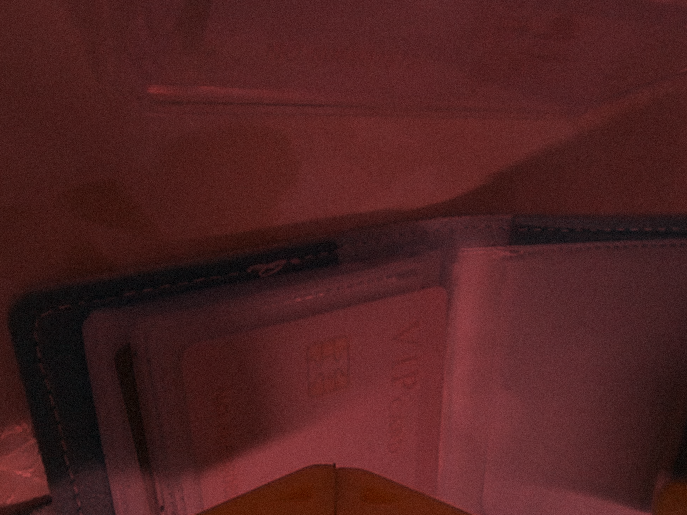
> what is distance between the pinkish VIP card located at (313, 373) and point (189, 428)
24 mm.
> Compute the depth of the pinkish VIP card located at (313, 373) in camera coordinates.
103 mm.
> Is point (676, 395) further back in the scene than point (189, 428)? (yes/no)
Yes.
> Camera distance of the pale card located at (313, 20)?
98 mm.
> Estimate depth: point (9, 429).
90 mm.
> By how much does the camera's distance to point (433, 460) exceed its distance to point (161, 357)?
40 mm.
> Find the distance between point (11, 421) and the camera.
90 mm.
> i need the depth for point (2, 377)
87 mm.
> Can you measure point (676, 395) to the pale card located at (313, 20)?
118 mm.
